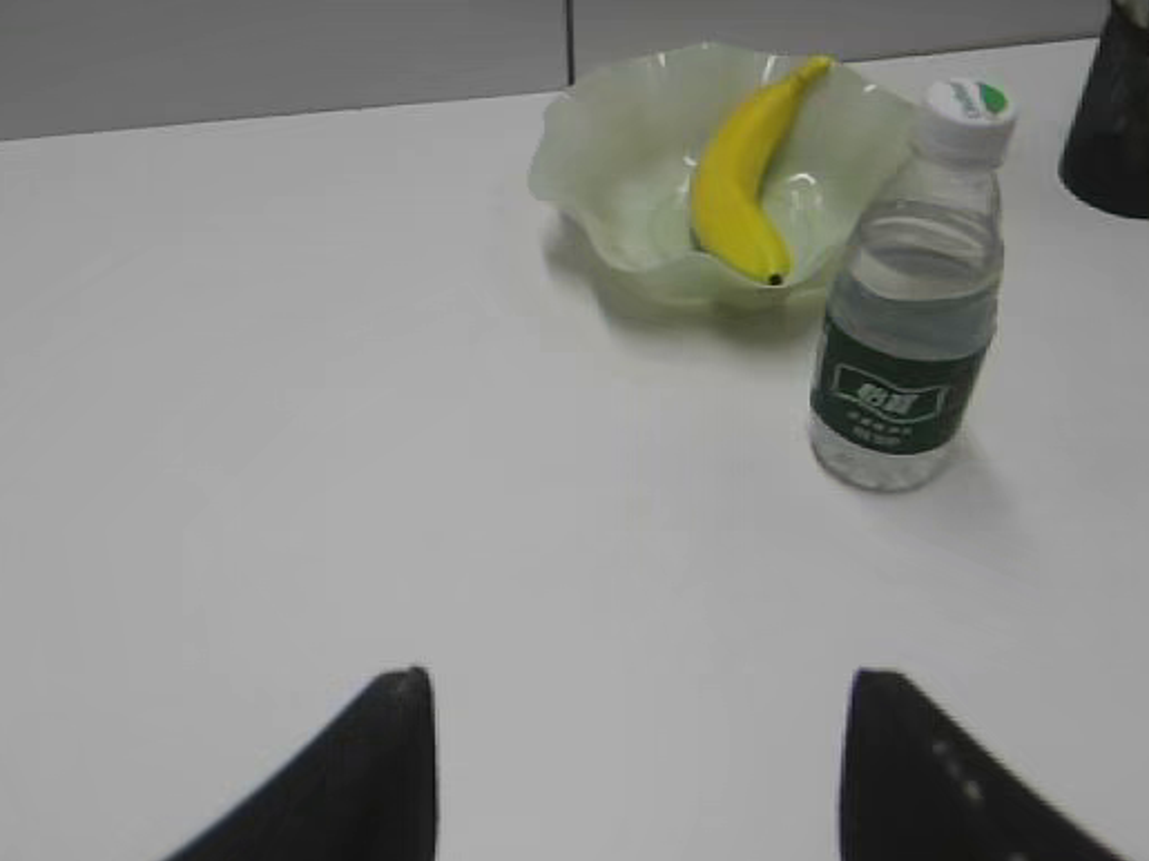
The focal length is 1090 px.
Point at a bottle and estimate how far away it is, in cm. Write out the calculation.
Pixel: (911, 315)
Endpoints: (845, 256), (996, 312)
Size in pixels = √((996 − 845)² + (312 − 256)²) = 161 px
True size ≈ 5.9 cm
Distance = focal length × true size ÷ size in pixels = 1090 × 5.9 ÷ 161 = 39.9 cm
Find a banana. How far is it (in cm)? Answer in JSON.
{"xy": [732, 226], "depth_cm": 52.5}
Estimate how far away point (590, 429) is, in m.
0.50
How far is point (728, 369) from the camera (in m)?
0.53
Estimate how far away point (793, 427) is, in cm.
49.8
